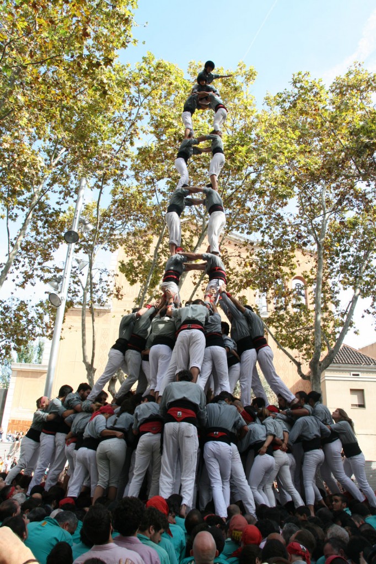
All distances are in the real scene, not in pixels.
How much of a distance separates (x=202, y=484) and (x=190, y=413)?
1545 millimetres

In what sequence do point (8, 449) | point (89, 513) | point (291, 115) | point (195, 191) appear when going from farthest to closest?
1. point (8, 449)
2. point (291, 115)
3. point (195, 191)
4. point (89, 513)

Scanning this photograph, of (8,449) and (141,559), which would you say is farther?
(8,449)

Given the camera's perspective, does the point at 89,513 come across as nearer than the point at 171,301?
Yes

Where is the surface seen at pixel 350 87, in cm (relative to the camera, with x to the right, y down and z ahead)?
(582, -699, 1712)

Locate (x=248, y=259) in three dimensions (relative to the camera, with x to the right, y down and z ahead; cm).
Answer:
(266, -97, 2081)

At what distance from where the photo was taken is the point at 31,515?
191 inches

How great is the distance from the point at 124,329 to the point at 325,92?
41.0ft

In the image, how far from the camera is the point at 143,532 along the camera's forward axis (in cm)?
381

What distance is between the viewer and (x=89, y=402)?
8211mm

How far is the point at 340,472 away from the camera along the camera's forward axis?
27.6 ft

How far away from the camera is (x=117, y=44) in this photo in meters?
12.2

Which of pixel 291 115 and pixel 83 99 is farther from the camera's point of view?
pixel 291 115

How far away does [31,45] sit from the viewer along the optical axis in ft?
36.8

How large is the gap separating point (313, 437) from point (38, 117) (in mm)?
10163

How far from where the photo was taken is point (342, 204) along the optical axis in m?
17.9

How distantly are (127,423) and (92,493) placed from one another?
116 centimetres

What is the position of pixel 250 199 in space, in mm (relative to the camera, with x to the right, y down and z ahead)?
(2403, -3215, 18500)

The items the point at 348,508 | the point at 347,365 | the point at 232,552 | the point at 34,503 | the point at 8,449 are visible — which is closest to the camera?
the point at 232,552

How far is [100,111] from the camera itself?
1461cm

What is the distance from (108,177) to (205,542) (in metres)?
15.0

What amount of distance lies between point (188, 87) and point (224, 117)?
22.2ft

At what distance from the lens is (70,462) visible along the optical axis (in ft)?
27.0
